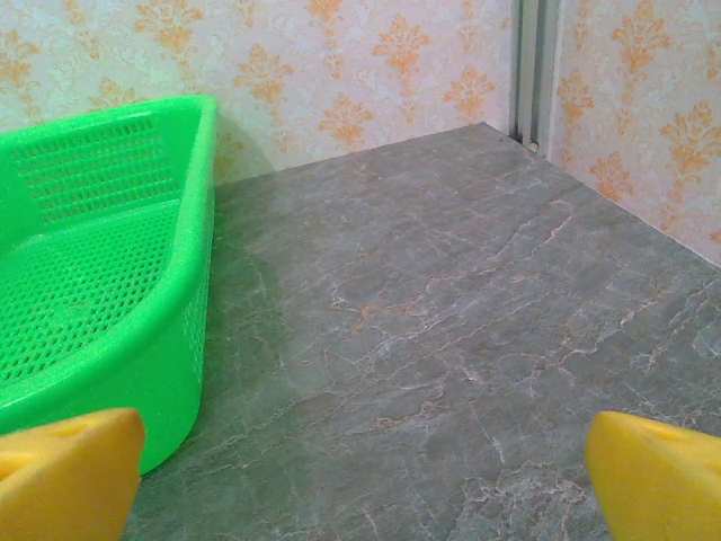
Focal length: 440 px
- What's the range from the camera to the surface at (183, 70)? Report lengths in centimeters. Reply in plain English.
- The surface at (183, 70) has a depth from the camera of 41.6 cm.
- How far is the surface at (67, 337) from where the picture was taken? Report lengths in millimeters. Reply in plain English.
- The surface at (67, 337) has a depth from the camera of 291 mm.
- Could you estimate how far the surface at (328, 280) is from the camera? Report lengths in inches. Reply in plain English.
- The surface at (328, 280) has a depth from the camera of 12.1 in.
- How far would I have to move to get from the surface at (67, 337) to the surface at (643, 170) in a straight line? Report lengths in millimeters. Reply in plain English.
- The surface at (67, 337) and the surface at (643, 170) sit about 469 mm from each other.
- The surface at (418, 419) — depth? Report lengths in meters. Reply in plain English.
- The distance from the camera to the surface at (418, 419) is 0.209 m.
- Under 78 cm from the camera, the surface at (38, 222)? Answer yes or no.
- yes
